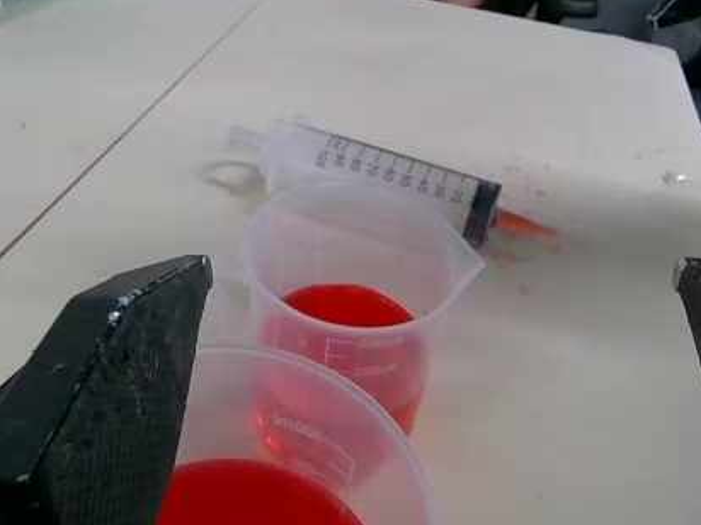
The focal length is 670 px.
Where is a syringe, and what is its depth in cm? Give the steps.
Pixel: (298, 152)
Edge pixels: (230, 143), (538, 224)
Size in pixels = √((538 - 230)² + (224 - 143)²) = 318 px
Actual size ≈ 18.7 cm
Depth = focal length × actual size / size in pixels = 670 × 18.7 / 318 = 39.4 cm
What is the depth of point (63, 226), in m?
0.320
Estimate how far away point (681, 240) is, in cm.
39.7
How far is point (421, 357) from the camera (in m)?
0.236
